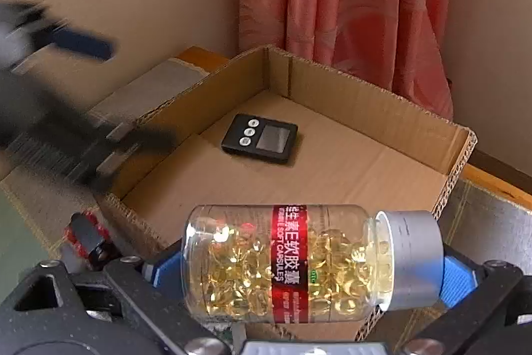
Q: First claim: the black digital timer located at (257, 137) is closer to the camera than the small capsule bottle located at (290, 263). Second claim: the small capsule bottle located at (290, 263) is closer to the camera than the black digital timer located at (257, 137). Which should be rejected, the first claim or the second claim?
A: the first claim
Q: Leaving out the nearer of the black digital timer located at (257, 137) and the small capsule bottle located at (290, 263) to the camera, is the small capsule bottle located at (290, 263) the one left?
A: no
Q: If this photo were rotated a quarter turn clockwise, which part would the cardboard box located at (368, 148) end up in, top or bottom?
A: bottom
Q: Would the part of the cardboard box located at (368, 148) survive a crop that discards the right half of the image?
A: no
